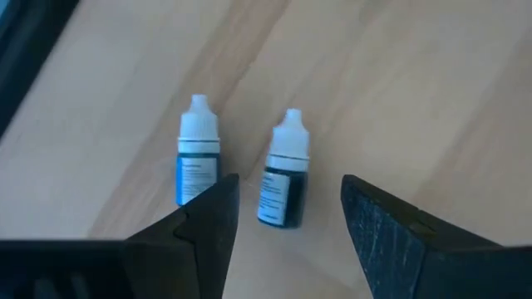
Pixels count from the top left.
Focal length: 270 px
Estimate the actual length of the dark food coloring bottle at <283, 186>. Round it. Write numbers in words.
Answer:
Two inches.
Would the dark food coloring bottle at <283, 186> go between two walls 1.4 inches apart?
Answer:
Yes.
